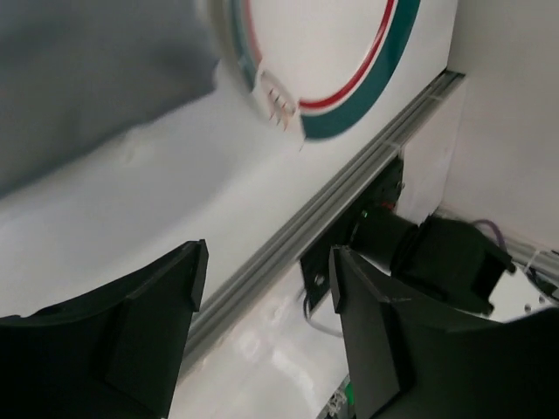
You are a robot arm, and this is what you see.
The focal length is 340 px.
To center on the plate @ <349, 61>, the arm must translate right.
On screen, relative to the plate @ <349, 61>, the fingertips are lower.
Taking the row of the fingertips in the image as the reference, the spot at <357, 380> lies below it.
